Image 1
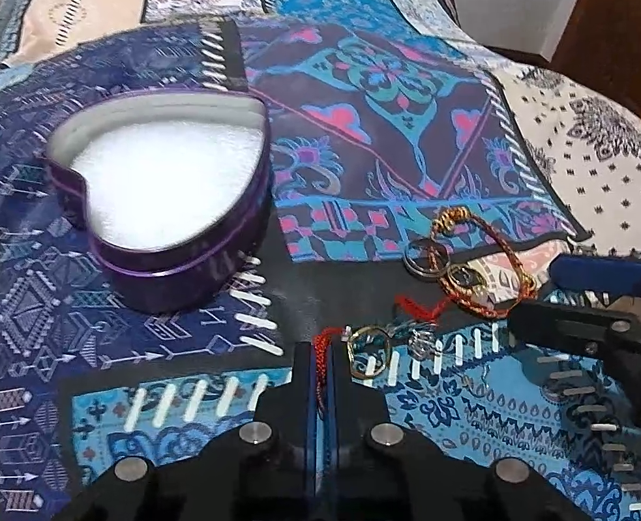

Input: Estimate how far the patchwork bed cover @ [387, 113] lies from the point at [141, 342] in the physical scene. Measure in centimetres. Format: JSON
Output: {"result_cm": 18.4}
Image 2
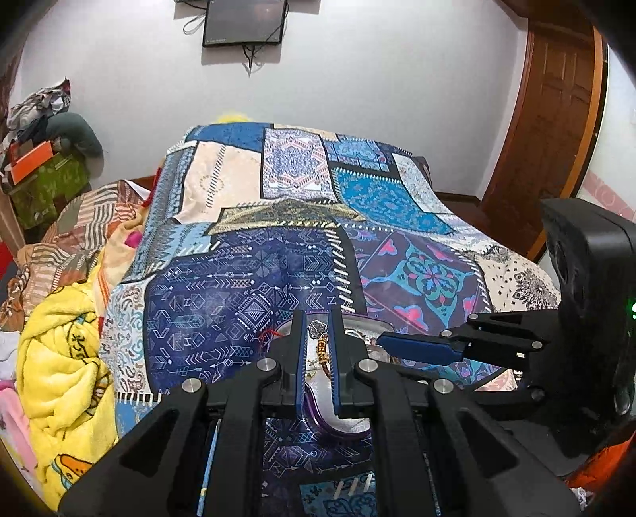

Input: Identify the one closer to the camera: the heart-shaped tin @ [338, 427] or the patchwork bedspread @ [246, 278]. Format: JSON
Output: {"result": "heart-shaped tin"}
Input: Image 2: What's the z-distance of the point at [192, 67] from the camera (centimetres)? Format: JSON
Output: {"result_cm": 85.0}
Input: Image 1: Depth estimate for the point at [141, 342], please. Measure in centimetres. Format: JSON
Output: {"result_cm": 12.6}
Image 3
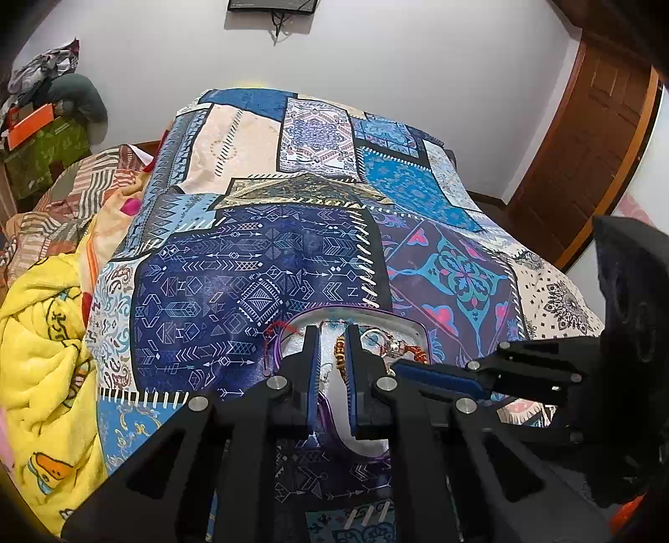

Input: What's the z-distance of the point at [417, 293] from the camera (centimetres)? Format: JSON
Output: {"result_cm": 21.9}
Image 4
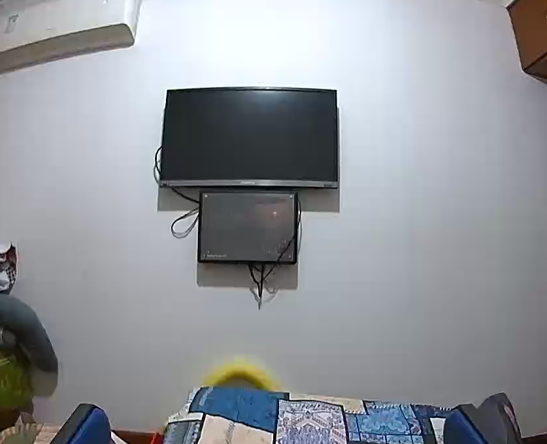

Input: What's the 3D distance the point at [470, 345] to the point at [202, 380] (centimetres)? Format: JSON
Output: {"result_cm": 123.0}
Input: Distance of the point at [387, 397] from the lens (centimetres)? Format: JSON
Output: {"result_cm": 160.4}
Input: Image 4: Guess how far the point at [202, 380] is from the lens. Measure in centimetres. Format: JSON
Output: {"result_cm": 160.3}
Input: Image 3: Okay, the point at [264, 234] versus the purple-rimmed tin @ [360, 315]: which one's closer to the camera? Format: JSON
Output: {"result": "purple-rimmed tin @ [360, 315]"}
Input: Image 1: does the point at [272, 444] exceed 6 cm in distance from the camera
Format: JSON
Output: {"result": true}
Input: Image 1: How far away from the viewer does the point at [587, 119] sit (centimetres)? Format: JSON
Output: {"result_cm": 27.1}
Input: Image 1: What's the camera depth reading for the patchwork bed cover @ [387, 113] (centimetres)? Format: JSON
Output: {"result_cm": 22.6}
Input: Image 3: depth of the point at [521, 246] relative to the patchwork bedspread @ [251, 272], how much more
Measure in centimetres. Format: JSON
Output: {"result_cm": 19.9}
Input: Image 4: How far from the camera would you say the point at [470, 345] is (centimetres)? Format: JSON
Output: {"result_cm": 162.8}
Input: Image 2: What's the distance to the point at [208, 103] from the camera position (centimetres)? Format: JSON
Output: {"result_cm": 102.5}
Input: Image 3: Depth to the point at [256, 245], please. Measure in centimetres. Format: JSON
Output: {"result_cm": 20.0}
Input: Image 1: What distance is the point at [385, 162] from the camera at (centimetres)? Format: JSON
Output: {"result_cm": 21.2}
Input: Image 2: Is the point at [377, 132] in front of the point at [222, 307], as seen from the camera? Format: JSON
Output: {"result": false}
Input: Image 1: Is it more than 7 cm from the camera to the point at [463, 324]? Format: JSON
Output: {"result": true}
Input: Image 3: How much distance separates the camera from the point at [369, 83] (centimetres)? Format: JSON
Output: {"result_cm": 109.7}
